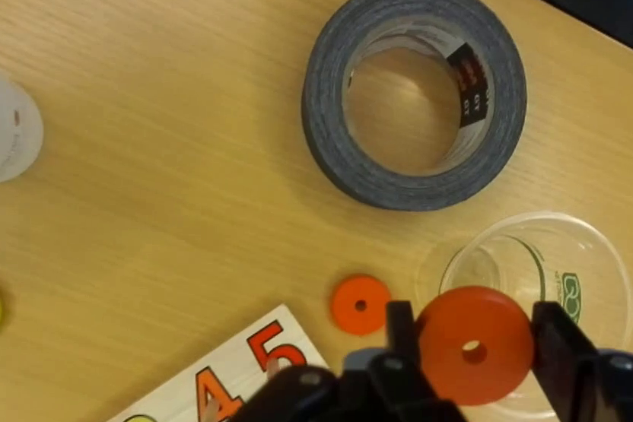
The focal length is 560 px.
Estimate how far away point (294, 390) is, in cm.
11.4
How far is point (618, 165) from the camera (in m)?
0.368
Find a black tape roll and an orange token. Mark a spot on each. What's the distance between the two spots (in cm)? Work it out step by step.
Black tape roll: at (430, 19), depth ≈ 29.5 cm
Orange token: at (474, 323), depth ≈ 16.8 cm
Gap across the image ≈ 14.7 cm
Depth gap = 29.5 - 16.8 = 12.7 cm
Distance = √(gap across the image² + depth gap²) = √(14.7² + 12.7²) = 19.4 cm
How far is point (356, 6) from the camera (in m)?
0.287
